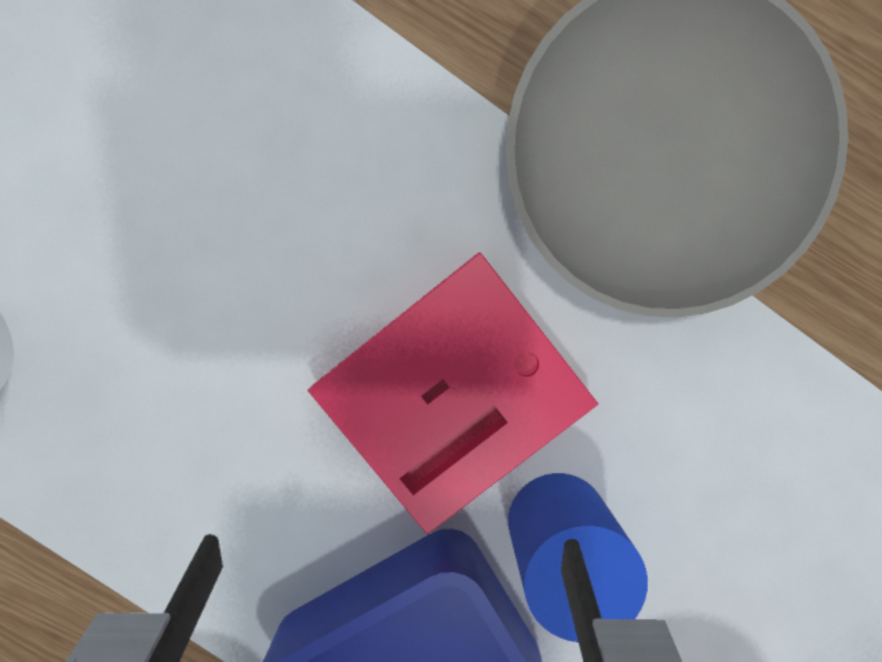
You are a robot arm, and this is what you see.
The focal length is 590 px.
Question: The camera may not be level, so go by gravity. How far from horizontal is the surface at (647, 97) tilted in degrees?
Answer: 0

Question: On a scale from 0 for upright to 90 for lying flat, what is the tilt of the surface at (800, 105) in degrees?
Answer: 37

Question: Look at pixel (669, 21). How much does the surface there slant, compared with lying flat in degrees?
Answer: 45

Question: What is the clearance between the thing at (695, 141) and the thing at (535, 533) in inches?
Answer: 3

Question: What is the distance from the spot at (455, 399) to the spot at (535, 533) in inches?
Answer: 2

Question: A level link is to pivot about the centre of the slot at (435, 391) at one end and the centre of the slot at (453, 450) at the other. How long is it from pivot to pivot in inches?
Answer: 1

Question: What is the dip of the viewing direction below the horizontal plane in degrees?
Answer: 84

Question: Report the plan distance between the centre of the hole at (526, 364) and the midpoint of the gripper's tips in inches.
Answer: 2

